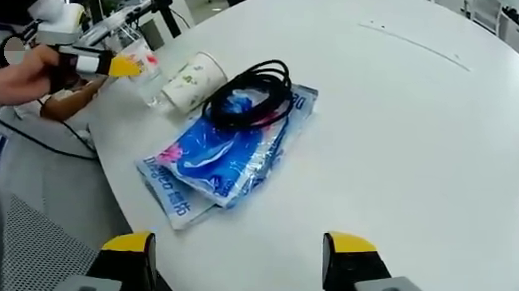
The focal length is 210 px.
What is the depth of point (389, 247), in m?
0.13
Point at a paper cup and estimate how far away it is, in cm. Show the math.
Location: (201, 76)
Edges: (174, 105), (217, 62)
Apparent span = √((217 − 174)² + (105 − 62)²) = 61 px
True span ≈ 8.3 cm
Distance = focal length × true span ÷ apparent span = 210 × 8.3 ÷ 61 = 28.6 cm
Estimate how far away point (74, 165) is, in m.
0.26
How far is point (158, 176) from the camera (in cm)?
21.7
